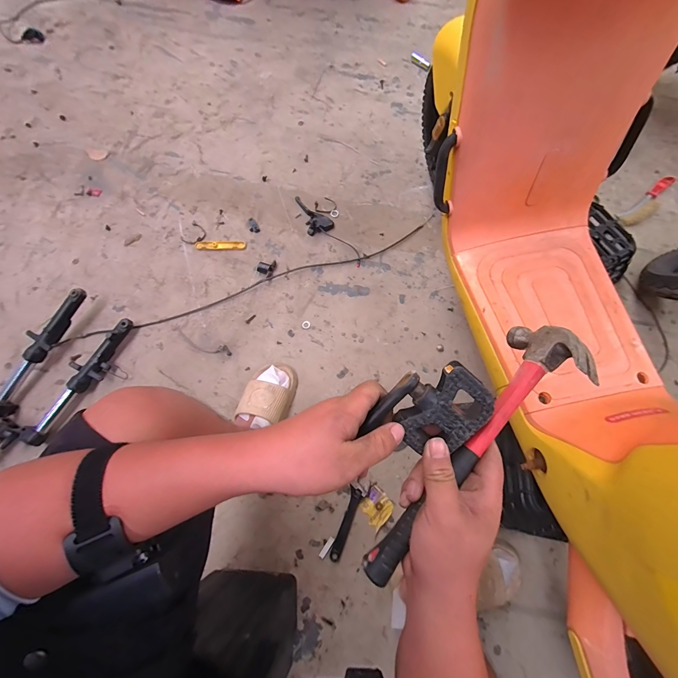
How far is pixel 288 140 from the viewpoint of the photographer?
3.595 ft

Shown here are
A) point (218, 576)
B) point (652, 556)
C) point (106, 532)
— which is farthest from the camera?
point (218, 576)

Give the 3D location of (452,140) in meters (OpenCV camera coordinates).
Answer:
(0.186, -0.324, 0.517)

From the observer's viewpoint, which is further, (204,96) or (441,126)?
(204,96)

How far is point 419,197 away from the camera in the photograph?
1.020 metres

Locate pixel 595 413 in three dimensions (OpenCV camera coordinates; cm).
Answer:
(39.9, 11.5, 49.5)

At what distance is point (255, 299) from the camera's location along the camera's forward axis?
0.932 meters

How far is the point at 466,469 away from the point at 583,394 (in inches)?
15.71

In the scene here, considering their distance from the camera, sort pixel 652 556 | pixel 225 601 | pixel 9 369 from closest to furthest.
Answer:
pixel 652 556 → pixel 225 601 → pixel 9 369

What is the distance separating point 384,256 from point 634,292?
74.4 centimetres

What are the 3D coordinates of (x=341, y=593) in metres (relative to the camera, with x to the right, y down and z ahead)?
(0.006, 0.585, 0.745)

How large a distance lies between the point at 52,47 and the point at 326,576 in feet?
6.900

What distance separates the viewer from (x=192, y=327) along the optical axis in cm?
90.6

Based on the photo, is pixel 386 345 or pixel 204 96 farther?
pixel 204 96

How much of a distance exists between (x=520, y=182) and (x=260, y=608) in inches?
35.24

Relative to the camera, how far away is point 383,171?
1060 mm

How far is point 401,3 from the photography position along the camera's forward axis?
1320 millimetres

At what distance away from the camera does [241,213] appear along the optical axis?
1.011m

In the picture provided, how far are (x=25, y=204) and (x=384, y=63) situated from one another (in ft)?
4.335

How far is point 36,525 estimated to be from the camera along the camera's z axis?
0.738ft

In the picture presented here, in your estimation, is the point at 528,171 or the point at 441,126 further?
the point at 441,126

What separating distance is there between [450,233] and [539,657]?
95.8 centimetres

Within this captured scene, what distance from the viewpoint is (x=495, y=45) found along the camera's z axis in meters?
0.404
